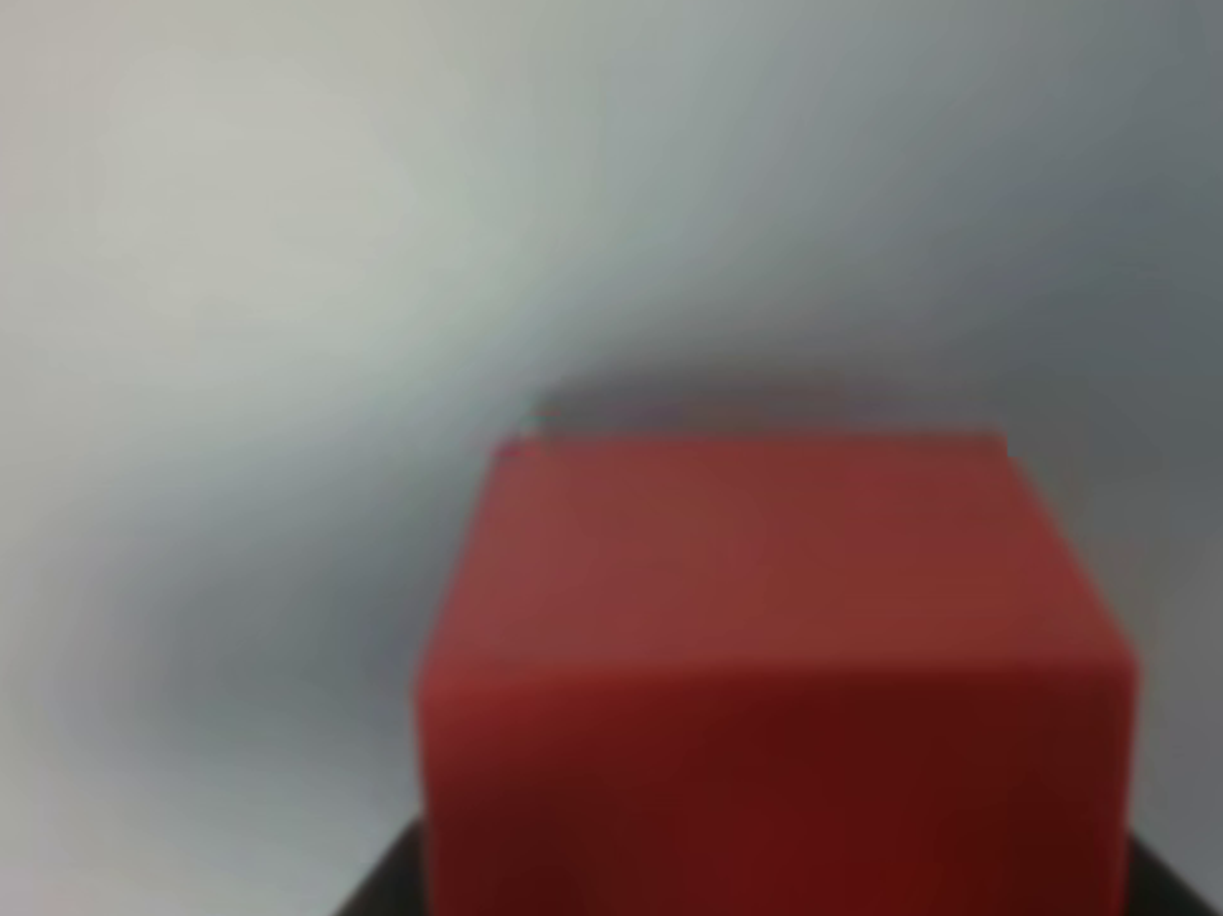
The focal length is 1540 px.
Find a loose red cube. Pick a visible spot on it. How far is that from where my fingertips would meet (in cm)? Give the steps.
Where the fingertips would meet: at (719, 884), depth ~ 12.0 cm
Loose red cube: at (772, 754), depth ~ 9.5 cm
Forward = object depth - fingertip depth = 9.5 - 12.0 = -2.5 cm
Right of the fingertips ~ 0.3 cm
Down from the fingertips ~ -1.4 cm
Total distance = sqrt(forward**2 + right**2 + down**2) = sqrt((-2.5)**2 + 0.3**2 + (-1.4)**2) = 2.9 cm
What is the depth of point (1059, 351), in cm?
12.4
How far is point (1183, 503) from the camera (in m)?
0.13
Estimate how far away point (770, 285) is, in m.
0.12
